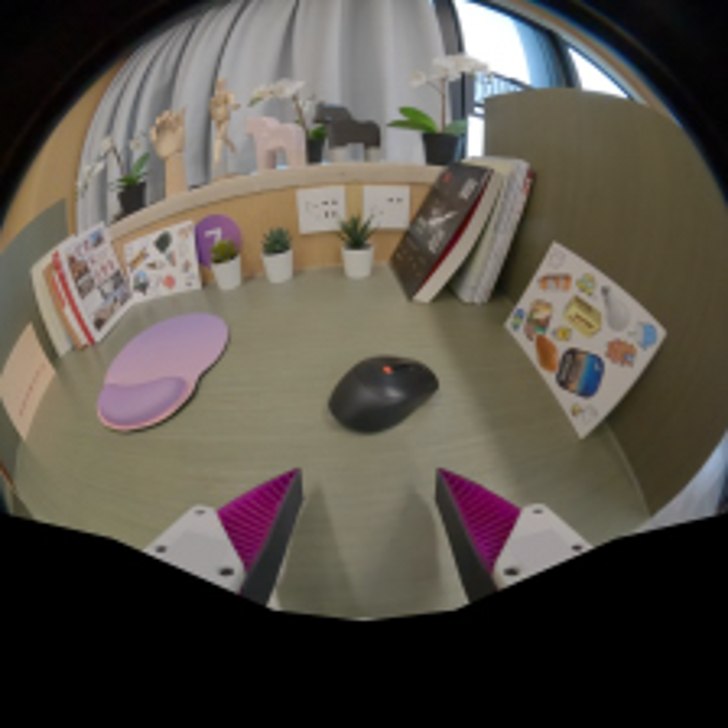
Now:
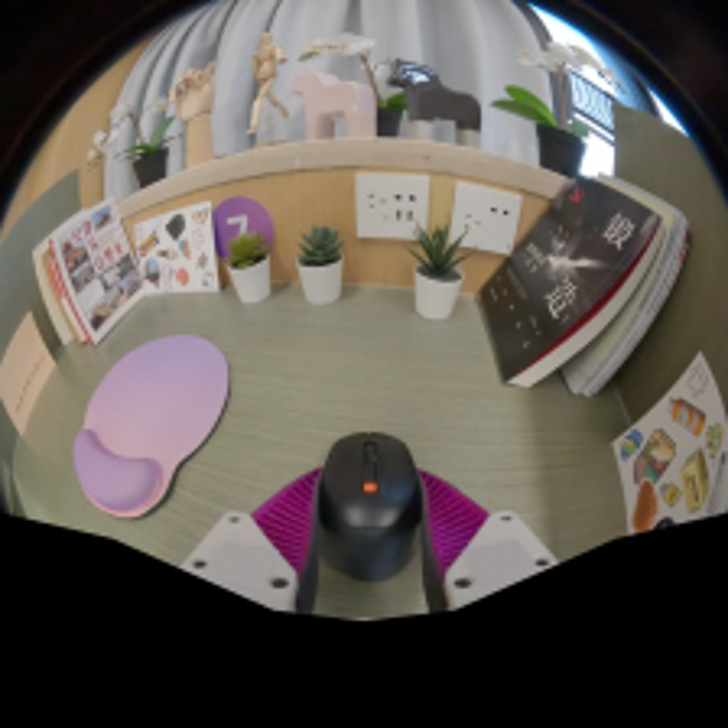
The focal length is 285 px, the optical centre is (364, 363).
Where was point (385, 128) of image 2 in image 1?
[313, 154]
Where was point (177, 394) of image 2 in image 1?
[188, 343]
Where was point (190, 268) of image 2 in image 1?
[175, 273]
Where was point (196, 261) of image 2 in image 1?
[181, 267]
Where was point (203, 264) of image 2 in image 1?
[186, 269]
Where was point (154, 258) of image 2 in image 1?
[143, 270]
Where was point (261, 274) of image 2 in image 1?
[235, 268]
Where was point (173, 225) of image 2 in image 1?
[161, 241]
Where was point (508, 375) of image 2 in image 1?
[411, 296]
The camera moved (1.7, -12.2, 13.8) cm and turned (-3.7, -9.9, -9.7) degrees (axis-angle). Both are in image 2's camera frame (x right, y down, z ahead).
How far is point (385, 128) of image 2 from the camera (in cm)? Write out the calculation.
Match in image 1: (313, 154)
Lens distortion: too large to triangulate
Depth ≈ 40.5 cm
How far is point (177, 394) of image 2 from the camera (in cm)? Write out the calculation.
Match in image 1: (188, 343)
Lens distortion: too large to triangulate
Depth ≈ 25.1 cm
